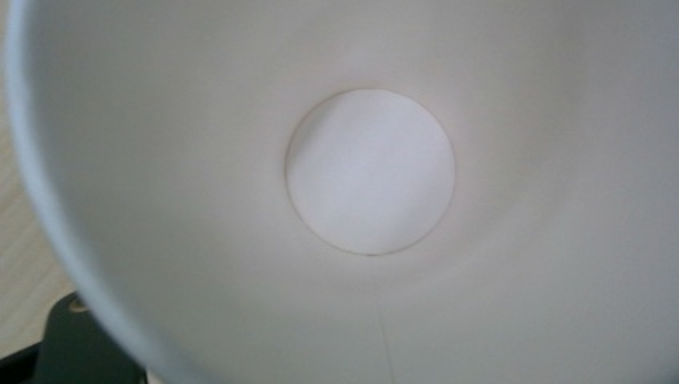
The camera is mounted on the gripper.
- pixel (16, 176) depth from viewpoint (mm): 127
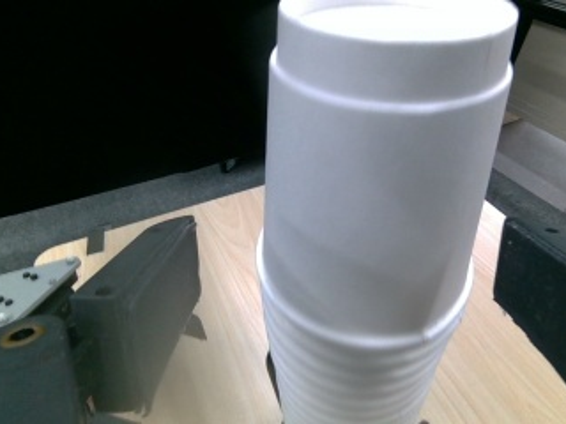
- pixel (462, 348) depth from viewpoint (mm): 378
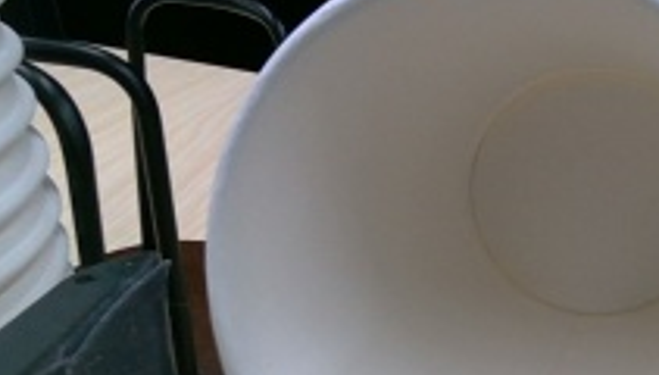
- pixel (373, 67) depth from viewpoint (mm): 96
